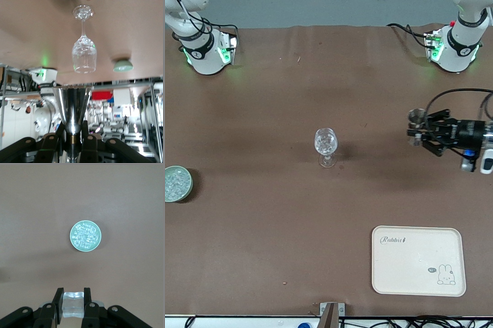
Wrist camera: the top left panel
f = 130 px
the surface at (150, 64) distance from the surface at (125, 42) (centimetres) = 47
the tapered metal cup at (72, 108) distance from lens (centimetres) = 13
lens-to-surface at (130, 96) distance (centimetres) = 225
